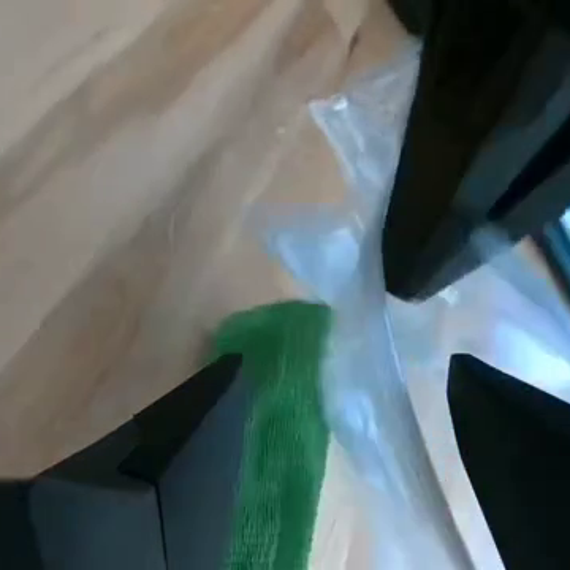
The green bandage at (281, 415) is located 79 millimetres from the end effector's fingertips.
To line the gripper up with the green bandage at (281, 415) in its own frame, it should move 18 millimetres left and 51 millimetres down.
